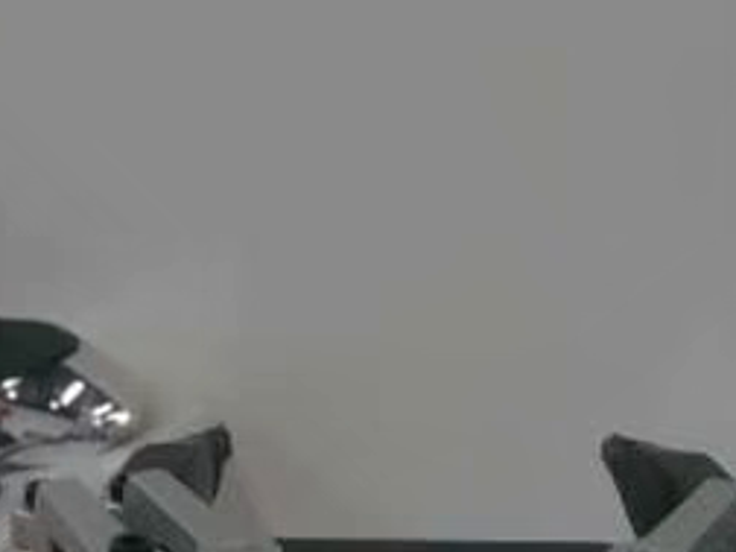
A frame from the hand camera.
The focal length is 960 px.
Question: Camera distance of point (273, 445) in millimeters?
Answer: 745 millimeters

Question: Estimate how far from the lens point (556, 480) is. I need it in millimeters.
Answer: 699 millimeters

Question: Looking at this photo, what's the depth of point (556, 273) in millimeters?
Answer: 684 millimeters

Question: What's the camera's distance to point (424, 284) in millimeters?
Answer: 707 millimeters

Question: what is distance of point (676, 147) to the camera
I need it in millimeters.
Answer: 657 millimeters

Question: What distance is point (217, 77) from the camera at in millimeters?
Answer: 727 millimeters

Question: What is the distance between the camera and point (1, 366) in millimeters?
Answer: 699 millimeters

